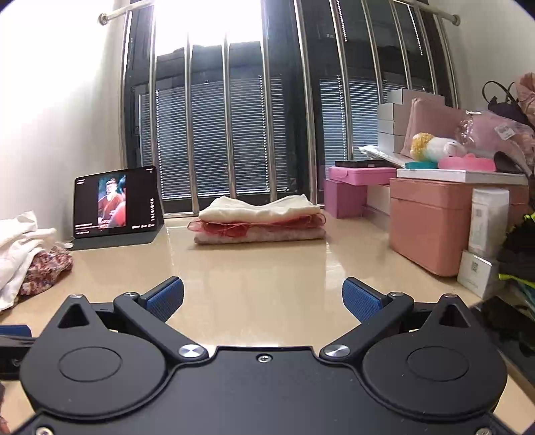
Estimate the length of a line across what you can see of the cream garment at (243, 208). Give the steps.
Physical size ≈ 24.9 cm
Opposite edges: (201, 210), (319, 207)
Size in pixels = √((319 − 201)² + (210 − 207)²) = 118 px
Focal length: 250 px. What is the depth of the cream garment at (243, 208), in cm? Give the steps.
Depth = focal length × physical size ÷ size in pixels = 250 × 24.9 ÷ 118 = 52.8 cm
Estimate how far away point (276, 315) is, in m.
0.261
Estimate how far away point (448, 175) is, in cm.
27.3
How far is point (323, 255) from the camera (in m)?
0.424
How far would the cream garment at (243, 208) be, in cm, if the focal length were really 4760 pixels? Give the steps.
Depth = focal length × physical size ÷ size in pixels = 4760 × 24.9 ÷ 118 = 1004.4 cm
